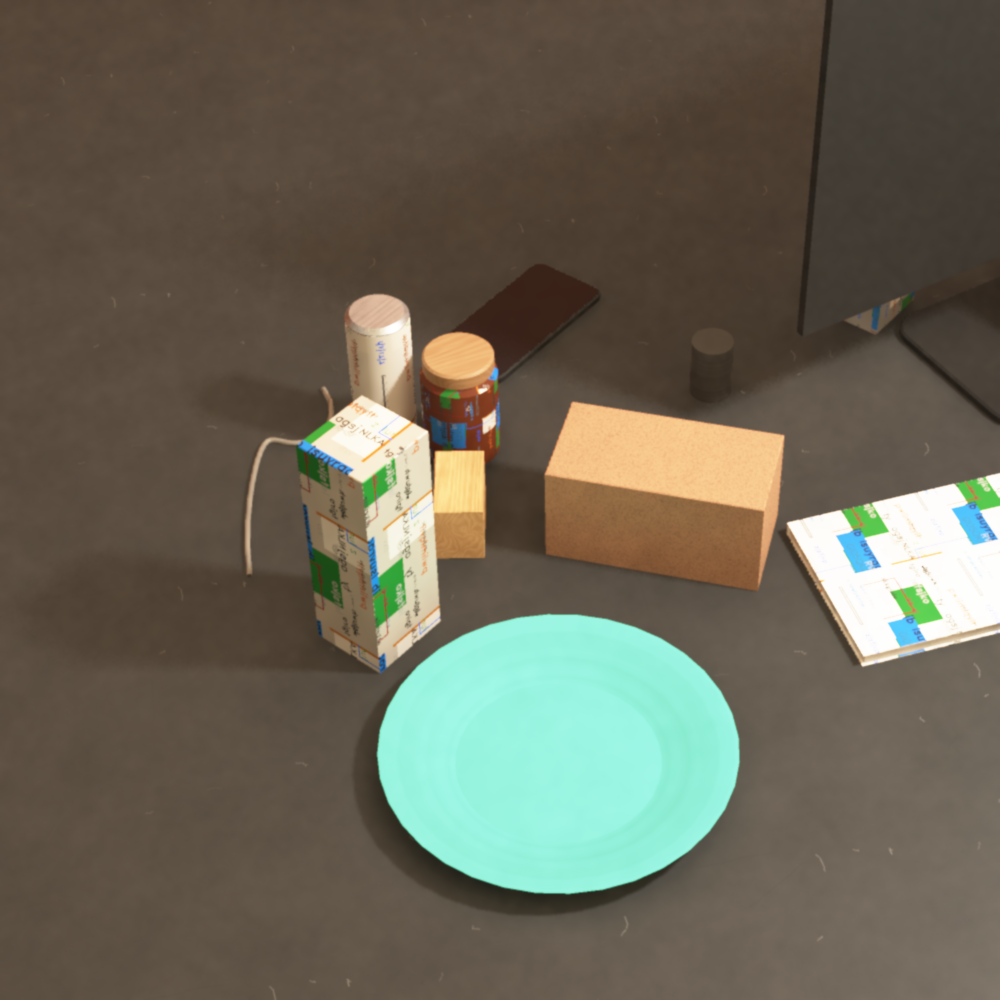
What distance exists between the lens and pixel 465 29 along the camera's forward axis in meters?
2.328

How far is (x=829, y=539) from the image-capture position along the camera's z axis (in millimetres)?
1732

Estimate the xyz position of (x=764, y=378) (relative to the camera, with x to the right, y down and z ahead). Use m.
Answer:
(0.232, -0.106, 1.896)

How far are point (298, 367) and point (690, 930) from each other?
681 mm

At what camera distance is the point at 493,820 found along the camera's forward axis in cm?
154.5

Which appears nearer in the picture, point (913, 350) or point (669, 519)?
point (669, 519)

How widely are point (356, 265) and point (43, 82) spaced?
1.559ft

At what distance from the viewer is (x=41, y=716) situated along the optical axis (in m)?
1.633

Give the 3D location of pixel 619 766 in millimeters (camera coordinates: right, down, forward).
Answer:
(87, 194, 1578)

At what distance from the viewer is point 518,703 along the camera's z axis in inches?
63.96

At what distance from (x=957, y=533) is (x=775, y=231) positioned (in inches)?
17.23

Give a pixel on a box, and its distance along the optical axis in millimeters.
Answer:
[663,495], 1665 millimeters

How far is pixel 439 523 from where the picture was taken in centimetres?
171.6

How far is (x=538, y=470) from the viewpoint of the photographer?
181.7 centimetres

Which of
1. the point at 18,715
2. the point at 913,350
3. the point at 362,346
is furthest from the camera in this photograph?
the point at 913,350

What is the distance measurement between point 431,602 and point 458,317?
38.7 cm

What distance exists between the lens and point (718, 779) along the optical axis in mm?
1549

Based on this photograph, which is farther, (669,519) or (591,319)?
(591,319)
